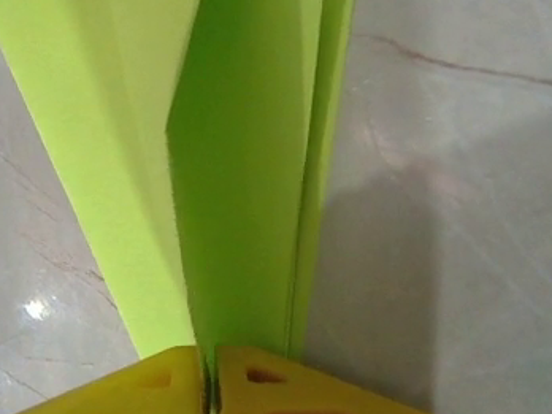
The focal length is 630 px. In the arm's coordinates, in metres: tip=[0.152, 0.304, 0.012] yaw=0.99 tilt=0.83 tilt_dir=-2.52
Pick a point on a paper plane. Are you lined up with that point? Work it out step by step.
Paper plane: pixel (238, 80)
Spot straight below the gripper: (230, 368)
Offset right in the picture ≈ 0.005 m
Offset up in the picture ≈ 0.045 m
Picture right, in the arm's axes = (cos(yaw), sin(yaw)) = (cos(0.99), sin(0.99)) = (0.549, 0.836)
Picture up, in the arm's axes = (-sin(yaw), cos(yaw)) = (-0.836, 0.549)
Move = offset right · picture right + offset up · picture up = 0.005 · (0.549, 0.836) + 0.045 · (-0.836, 0.549) = (-0.035, 0.029) m
New position = tip + move = (0.152, 0.304) + (-0.035, 0.029) = (0.117, 0.333) m
Length of the move = √((-0.035)² + 0.029²) = 0.045 m
Lined up (within 0.02 m)? 0.045 ≥ 0.02, so no
